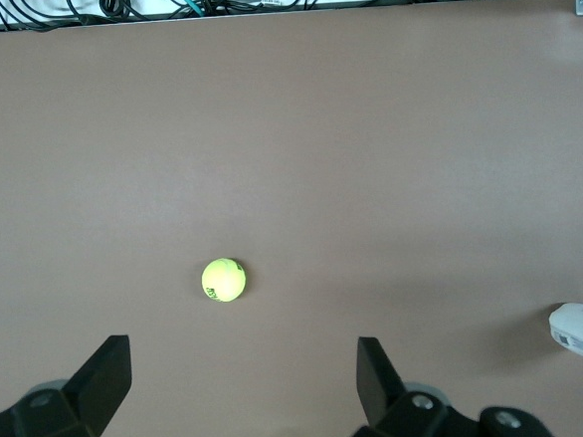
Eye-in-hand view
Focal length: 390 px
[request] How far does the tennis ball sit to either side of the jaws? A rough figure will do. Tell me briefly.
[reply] Roughly 6cm to the left.
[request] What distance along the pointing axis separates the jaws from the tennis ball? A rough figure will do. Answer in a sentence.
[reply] It's 42cm.
